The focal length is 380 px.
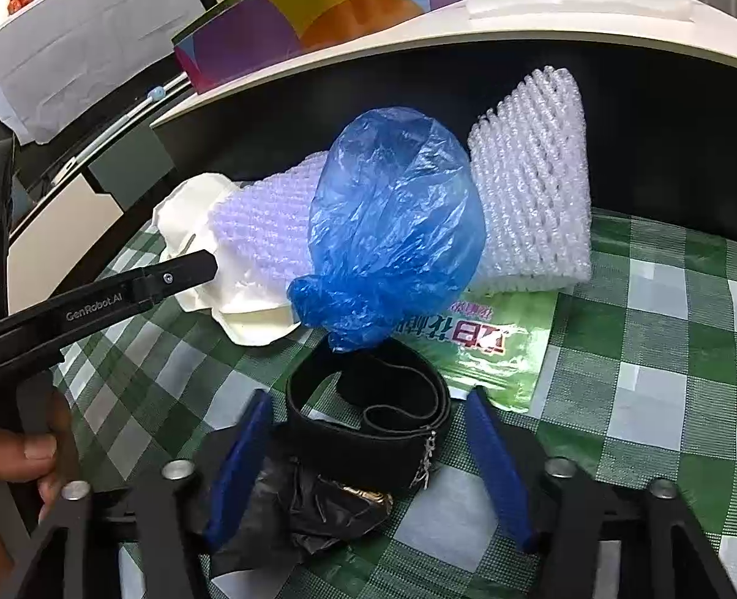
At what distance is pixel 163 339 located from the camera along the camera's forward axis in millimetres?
228

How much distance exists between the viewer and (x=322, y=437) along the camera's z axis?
0.104m

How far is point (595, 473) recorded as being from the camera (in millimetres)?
100

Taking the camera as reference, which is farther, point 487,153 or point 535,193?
point 487,153

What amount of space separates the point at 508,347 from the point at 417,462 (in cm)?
5.9

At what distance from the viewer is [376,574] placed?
0.102 metres

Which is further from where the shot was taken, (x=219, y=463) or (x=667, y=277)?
(x=667, y=277)

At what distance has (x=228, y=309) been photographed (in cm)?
19.1

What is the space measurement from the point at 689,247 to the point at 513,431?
5.68 inches

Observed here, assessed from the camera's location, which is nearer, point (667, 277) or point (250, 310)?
point (667, 277)

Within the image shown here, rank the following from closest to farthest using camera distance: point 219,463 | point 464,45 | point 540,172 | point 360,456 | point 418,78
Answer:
1. point 219,463
2. point 360,456
3. point 540,172
4. point 464,45
5. point 418,78

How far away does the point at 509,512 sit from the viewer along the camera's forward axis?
0.235ft

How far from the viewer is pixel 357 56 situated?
177mm

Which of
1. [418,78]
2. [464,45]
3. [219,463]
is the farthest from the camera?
[418,78]

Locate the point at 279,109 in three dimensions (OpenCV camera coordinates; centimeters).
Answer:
(-6.4, -13.6, 24.0)

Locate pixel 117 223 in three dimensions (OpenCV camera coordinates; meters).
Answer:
(-0.828, -0.255, 1.026)

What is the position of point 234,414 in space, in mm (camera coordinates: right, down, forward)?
(-65, 55, 168)

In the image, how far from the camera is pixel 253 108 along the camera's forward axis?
0.252 metres

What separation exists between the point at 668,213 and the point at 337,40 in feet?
0.755

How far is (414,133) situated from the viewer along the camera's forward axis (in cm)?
12.5

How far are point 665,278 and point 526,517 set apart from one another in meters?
0.140

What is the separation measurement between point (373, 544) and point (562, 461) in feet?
0.241

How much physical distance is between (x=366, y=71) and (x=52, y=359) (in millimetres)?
209
